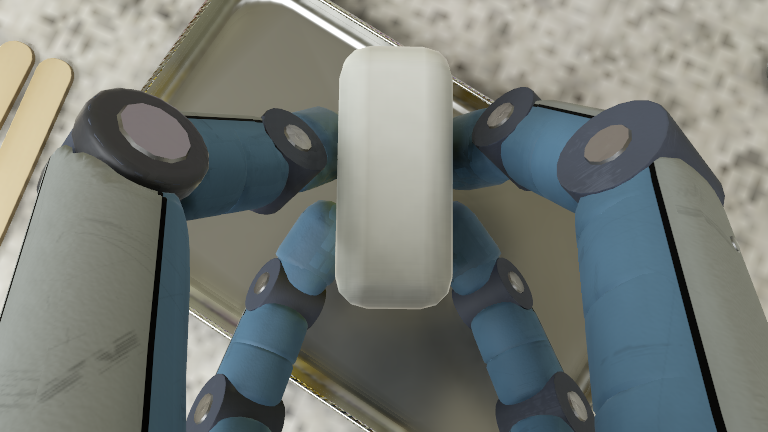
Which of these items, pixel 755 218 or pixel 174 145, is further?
pixel 755 218

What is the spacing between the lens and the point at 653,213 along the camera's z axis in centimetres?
6.1

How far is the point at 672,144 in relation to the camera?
67 millimetres

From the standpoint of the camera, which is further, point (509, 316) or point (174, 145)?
point (509, 316)

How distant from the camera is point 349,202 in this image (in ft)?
0.293

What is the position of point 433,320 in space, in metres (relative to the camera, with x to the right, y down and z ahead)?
(0.022, 0.047, 0.226)

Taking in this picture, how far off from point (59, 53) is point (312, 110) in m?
0.198

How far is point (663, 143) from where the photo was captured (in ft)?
0.219

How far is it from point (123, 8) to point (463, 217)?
21.2 cm

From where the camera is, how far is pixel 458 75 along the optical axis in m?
0.242

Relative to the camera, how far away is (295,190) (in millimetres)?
103

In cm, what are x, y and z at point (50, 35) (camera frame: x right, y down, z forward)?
(-16.4, -8.9, 24.5)

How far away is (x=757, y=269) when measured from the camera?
231mm

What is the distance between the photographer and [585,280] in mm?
65

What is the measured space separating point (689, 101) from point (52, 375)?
10.68 inches

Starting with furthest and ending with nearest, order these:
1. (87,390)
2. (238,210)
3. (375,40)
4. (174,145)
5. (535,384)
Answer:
(375,40)
(535,384)
(238,210)
(174,145)
(87,390)

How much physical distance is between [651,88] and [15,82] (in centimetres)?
30.6

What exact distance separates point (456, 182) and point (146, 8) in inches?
8.13

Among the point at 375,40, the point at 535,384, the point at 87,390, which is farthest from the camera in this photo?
the point at 375,40

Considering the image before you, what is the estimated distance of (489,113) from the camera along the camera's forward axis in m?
0.110

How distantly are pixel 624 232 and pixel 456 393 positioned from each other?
0.178 meters

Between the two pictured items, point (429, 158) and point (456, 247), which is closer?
point (429, 158)

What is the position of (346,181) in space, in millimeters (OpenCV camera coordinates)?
(-7, -6, 90)
